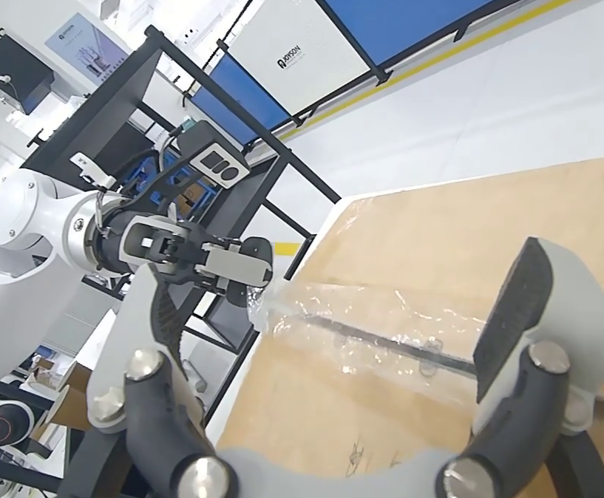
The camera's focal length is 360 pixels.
Question: If I'm looking through this camera, how far away is pixel (407, 397)?
Answer: 16 centimeters.

Question: Could you estimate how far pixel (401, 307) is from the camera?
Answer: 19 centimeters.

Question: Let me know the depth of pixel (600, 378).
Answer: 7 centimeters.

Question: closer one? pixel (452, 349) / pixel (539, 284)
Answer: Pixel (539, 284).

